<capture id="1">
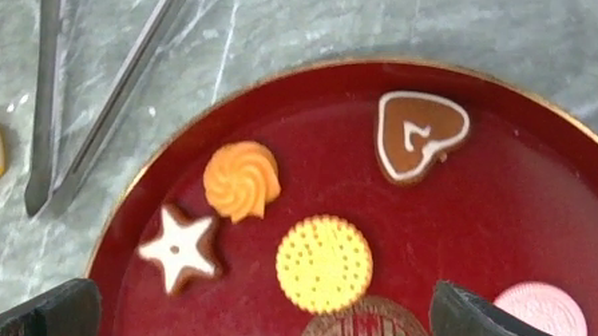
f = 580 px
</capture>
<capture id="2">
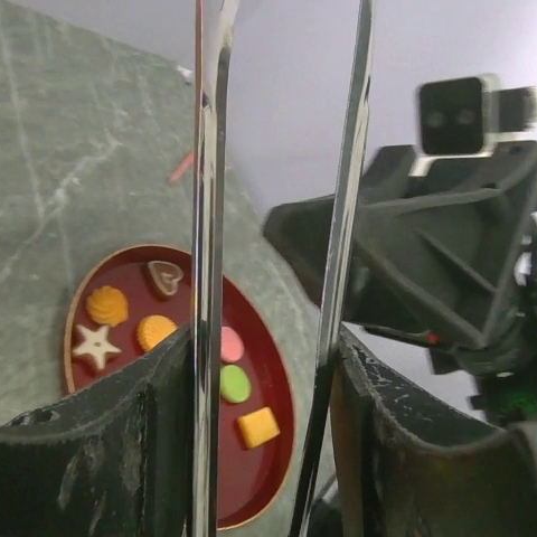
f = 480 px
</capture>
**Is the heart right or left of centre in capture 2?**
left

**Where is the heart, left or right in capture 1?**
right

